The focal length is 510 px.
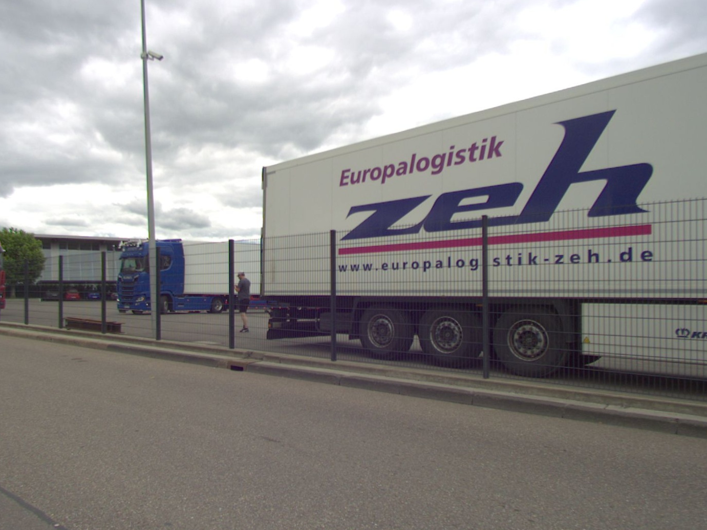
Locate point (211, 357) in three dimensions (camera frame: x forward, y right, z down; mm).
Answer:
(9455, -2697, 1708)

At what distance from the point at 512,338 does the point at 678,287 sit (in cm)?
344

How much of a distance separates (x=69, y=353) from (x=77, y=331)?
8.86ft

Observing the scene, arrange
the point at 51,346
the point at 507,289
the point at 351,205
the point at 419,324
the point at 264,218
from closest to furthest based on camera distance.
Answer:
the point at 507,289, the point at 419,324, the point at 351,205, the point at 264,218, the point at 51,346

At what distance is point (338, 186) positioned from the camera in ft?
33.0

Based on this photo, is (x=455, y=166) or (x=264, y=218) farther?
(x=264, y=218)

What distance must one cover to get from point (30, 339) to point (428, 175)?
1226 cm

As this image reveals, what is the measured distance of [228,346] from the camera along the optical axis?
1125cm

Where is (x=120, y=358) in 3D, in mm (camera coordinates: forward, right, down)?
(10158, -4852, 1902)

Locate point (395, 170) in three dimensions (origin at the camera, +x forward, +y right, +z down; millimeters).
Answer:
(9228, 733, -1625)

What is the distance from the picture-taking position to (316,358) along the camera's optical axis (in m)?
9.34

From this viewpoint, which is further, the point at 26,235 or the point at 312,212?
the point at 26,235

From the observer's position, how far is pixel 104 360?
9.91m

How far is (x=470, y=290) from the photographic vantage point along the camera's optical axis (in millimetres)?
8244

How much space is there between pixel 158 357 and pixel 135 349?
0.94 meters

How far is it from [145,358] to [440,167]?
6.95m

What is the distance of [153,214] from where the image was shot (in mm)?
12309

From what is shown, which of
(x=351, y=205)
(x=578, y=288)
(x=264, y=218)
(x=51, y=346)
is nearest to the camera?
(x=578, y=288)

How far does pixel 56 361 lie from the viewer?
9.70 meters

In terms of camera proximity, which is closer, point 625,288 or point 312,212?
point 625,288

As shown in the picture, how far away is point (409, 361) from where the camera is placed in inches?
358

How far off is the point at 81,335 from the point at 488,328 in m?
10.4

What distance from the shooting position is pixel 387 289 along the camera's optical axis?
9246 millimetres
